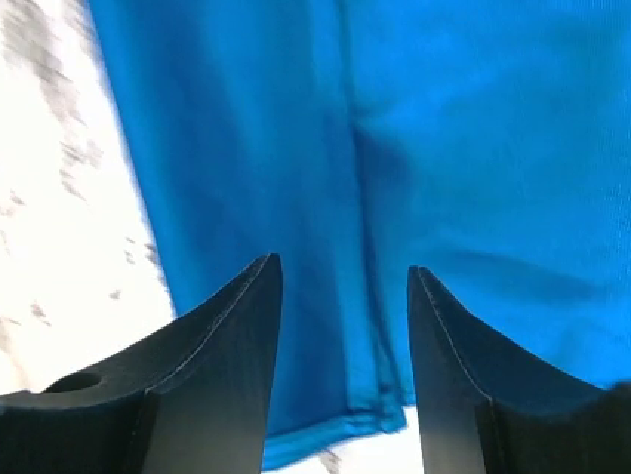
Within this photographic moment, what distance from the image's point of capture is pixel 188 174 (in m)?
0.182

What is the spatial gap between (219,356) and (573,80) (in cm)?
12.3

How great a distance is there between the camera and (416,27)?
0.151 metres

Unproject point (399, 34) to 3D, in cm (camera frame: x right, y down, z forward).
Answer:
(2.3, -5.5, 15.3)

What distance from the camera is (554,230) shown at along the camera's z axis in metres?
0.173

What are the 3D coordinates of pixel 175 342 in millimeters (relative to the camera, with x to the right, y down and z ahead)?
(-22, 17, 95)

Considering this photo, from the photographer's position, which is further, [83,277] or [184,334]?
[83,277]

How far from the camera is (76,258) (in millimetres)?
202

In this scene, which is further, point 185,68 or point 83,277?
point 83,277

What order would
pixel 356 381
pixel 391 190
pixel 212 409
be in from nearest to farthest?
1. pixel 212 409
2. pixel 391 190
3. pixel 356 381

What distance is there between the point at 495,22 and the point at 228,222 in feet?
0.326

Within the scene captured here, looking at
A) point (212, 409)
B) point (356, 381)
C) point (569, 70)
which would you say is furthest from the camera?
point (356, 381)

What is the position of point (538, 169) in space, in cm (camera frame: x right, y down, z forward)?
(6.6, -2.0, 16.6)

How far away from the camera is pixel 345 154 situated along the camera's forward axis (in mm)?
174

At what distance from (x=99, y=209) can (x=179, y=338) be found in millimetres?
112

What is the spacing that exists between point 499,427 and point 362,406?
172 mm

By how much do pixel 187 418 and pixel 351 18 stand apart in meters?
0.117

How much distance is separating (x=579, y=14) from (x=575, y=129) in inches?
1.26

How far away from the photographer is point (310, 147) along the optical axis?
0.174 m

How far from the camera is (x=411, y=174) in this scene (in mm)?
172

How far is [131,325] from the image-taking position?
21.0 centimetres

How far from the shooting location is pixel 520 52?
15.0cm
